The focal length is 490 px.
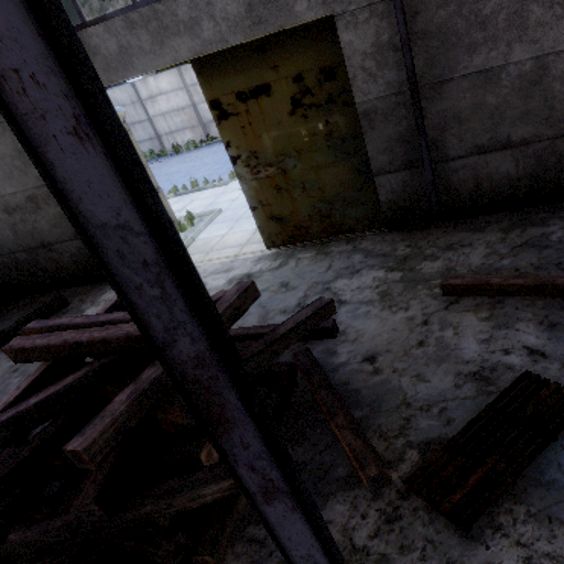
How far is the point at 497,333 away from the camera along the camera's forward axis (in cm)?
599

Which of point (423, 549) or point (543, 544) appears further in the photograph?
point (423, 549)

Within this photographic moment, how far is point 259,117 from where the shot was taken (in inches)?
393

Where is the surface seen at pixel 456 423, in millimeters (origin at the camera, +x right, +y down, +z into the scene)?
(1913, 1544, 4935)

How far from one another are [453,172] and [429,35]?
2255mm

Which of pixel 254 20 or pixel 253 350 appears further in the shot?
pixel 254 20

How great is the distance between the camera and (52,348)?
5.75m

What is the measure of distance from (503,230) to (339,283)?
311 cm

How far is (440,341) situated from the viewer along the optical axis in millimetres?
6294

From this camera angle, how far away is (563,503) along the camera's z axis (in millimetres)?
3694

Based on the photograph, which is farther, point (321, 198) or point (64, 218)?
point (64, 218)

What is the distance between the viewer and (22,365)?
1034 centimetres

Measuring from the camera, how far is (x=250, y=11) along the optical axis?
8.91 metres

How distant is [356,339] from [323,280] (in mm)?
2276

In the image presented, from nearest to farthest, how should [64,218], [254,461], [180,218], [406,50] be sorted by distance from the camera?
1. [254,461]
2. [406,50]
3. [64,218]
4. [180,218]

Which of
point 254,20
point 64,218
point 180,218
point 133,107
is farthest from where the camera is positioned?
point 133,107

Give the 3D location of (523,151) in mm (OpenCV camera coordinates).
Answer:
(4330, -2316, 8415)

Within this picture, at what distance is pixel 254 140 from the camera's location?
10.2 meters

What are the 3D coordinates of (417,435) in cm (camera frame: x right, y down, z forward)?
(149, 168, 500)

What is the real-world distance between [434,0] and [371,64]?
1.32 metres

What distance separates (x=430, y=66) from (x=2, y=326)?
36.6 feet

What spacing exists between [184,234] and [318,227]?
5.49 m

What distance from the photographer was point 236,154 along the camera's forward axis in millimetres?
10519
